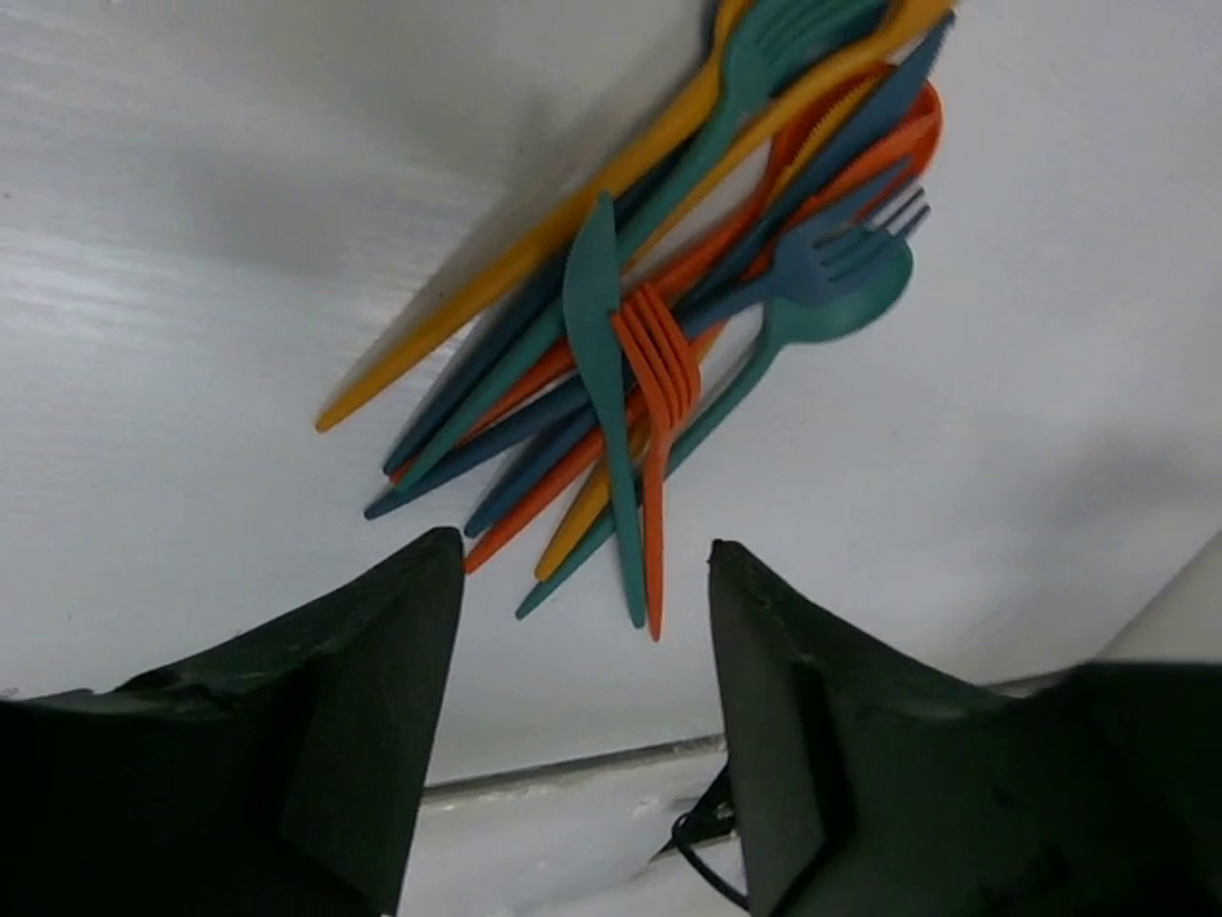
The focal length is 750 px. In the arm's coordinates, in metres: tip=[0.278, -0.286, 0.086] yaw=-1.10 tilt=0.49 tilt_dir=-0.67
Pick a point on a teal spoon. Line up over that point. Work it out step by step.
Teal spoon: at (791, 323)
Going straight down, the gripper lands at: (476, 381)
Error right in the image ≈ 0.101 m
Error up in the image ≈ -0.005 m, after correcting for the viewing angle (in raw pixels, the point is above the landing spot)
Image right, in the arm's axes = (cos(yaw), sin(yaw)) = (cos(-1.10), sin(-1.10)) = (0.454, -0.891)
Image up, in the arm's axes = (-sin(yaw), cos(yaw)) = (0.891, 0.454)
Move = error right * image right + error up * image up = 0.101 * (0.454, -0.891) + (-0.005) * (0.891, 0.454) = (0.041, -0.092) m
New position = tip + move = (0.278, -0.286) + (0.041, -0.092) = (0.319, -0.378) m
Length of the move = sqrt(0.041^2 + (-0.092)^2) = 0.101 m
Lined up before the move (within 0.02 m)? 0.101 >= 0.02, so no
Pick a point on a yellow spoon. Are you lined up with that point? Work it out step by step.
Yellow spoon: at (694, 104)
Going straight down, the gripper lands at: (476, 381)
Error right in the image ≈ 0.056 m
Error up in the image ≈ 0.064 m
Image right, in the arm's axes = (cos(yaw), sin(yaw)) = (cos(-1.10), sin(-1.10)) = (0.454, -0.891)
Image up, in the arm's axes = (-sin(yaw), cos(yaw)) = (0.891, 0.454)
Move = error right * image right + error up * image up = 0.056 * (0.454, -0.891) + 0.064 * (0.891, 0.454) = (0.082, -0.021) m
New position = tip + move = (0.278, -0.286) + (0.082, -0.021) = (0.360, -0.307) m
Length of the move = sqrt(0.082^2 + (-0.021)^2) = 0.085 m
Lined up (within 0.02 m)? 0.085 >= 0.02, so no
